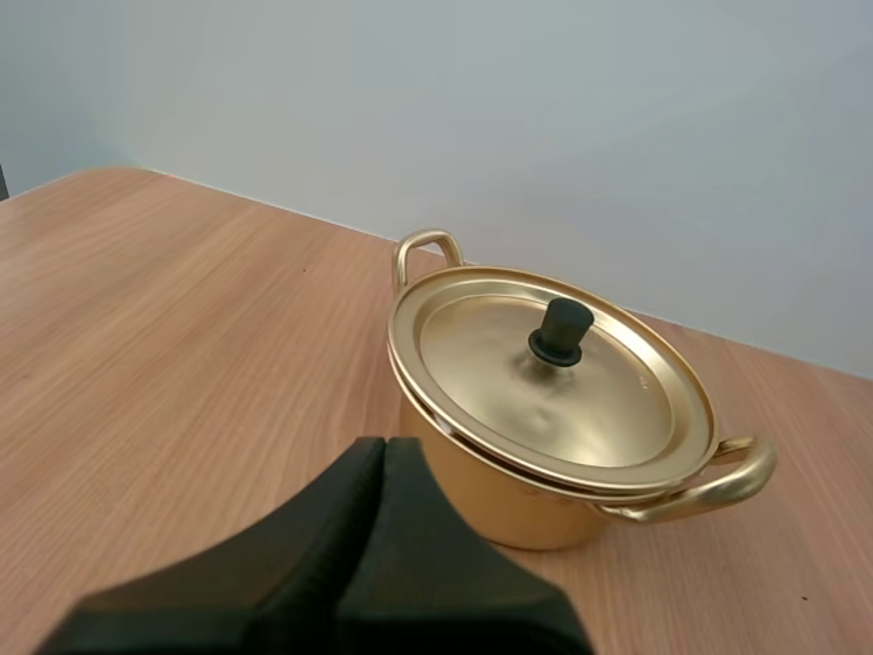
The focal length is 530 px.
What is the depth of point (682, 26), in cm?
36.9
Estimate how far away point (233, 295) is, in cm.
36.5
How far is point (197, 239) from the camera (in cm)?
41.2
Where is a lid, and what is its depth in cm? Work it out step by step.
Location: (543, 374)
Edge pixels: (394, 308), (712, 452)
Size in pixels = √((712 − 394)² + (452 − 308)²) = 349 px
Real size ≈ 16.2 cm
Depth = focal length × real size ÷ size in pixels = 530 × 16.2 ÷ 349 = 24.6 cm
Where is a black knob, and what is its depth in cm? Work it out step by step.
Location: (568, 319)
Edge pixels: (549, 361), (572, 300)
Size in pixels = √((572 − 549)² + (361 − 300)²) = 65 px
Real size ≈ 3.2 cm
Depth = focal length × real size ÷ size in pixels = 530 × 3.2 ÷ 65 = 26.1 cm
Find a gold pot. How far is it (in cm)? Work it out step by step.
Location: (562, 422)
Edge pixels: (389, 352), (740, 500)
Size in pixels = √((740 − 389)² + (500 − 352)²) = 381 px
Real size ≈ 15.3 cm
Depth = focal length × real size ÷ size in pixels = 530 × 15.3 ÷ 381 = 21.3 cm
